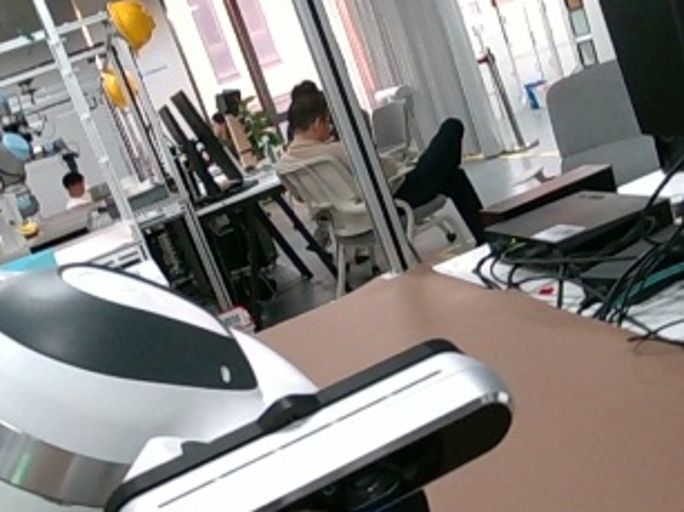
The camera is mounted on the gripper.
| direct distance the surface at (609, 370)–the surface at (368, 190) | 69.8 cm |
| the surface at (370, 172) depth estimate | 143.8 cm |
| the surface at (464, 268) depth estimate | 138.2 cm |
